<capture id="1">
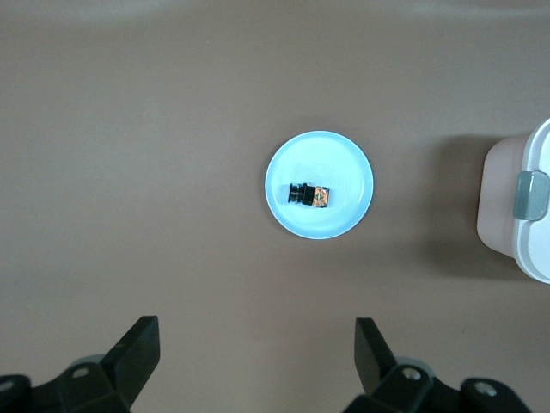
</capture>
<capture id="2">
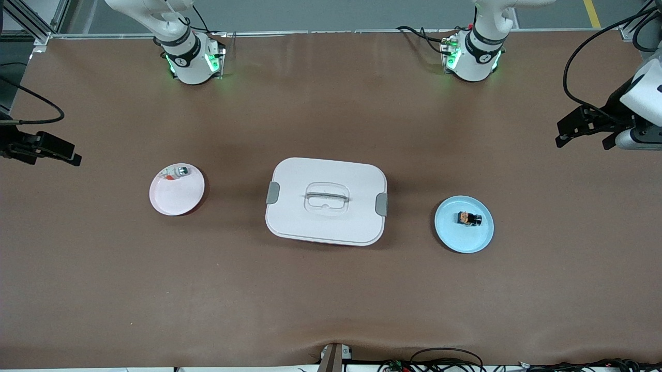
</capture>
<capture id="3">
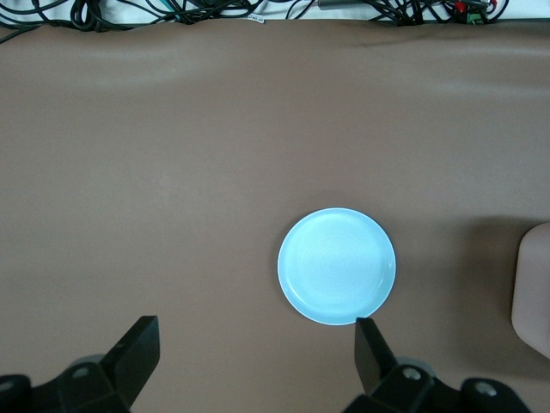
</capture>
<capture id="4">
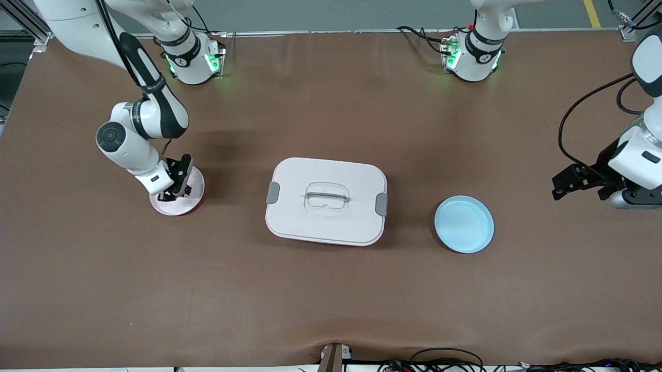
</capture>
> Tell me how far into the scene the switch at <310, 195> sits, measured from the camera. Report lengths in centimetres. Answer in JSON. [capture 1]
{"result_cm": 56.0}
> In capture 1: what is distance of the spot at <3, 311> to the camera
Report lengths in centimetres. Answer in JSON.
{"result_cm": 61.2}
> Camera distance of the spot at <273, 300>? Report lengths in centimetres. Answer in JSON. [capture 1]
{"result_cm": 61.2}
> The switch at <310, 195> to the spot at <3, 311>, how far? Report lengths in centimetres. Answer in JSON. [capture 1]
{"result_cm": 60.3}
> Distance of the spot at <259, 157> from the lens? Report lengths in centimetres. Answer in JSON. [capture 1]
{"result_cm": 58.7}
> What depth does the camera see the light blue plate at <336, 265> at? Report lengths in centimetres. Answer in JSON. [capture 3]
{"result_cm": 54.0}
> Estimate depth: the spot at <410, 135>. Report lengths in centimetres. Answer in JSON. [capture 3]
{"result_cm": 54.1}
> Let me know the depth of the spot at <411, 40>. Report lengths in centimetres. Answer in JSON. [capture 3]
{"result_cm": 54.0}
